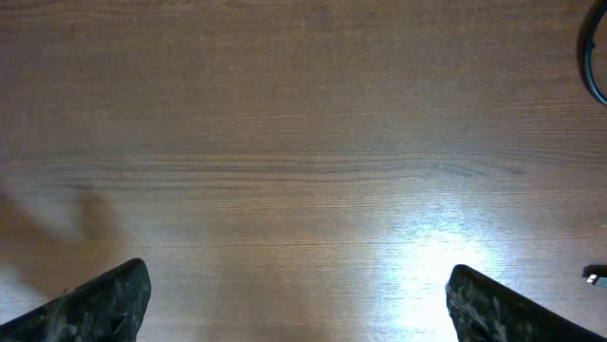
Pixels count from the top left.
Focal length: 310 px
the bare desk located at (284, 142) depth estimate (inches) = 12
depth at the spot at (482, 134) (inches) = 12
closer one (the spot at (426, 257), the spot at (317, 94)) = spot at (317, 94)
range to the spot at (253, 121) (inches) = 12
